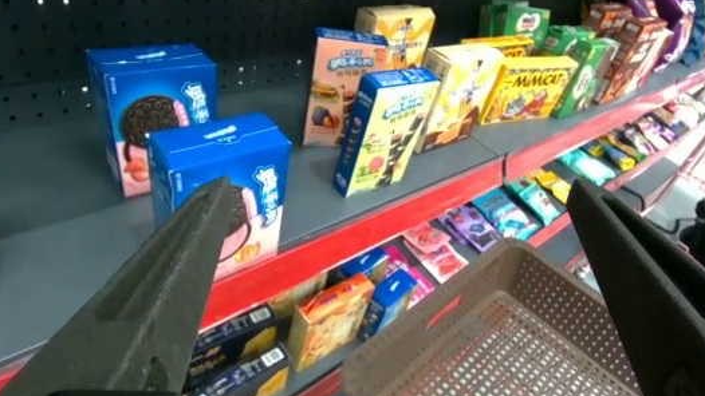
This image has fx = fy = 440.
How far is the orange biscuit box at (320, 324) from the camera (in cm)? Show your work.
True size ≈ 17.1 cm
Edges: (288, 343), (371, 296)
Size in the image = √((371 - 288)² + (343 - 296)²) = 95 px
Depth = focal length × true size / size in the image = 440 × 17.1 / 95 = 79.2 cm
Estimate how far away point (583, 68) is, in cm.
80.1
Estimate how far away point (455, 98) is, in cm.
61.2
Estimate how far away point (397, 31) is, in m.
0.661
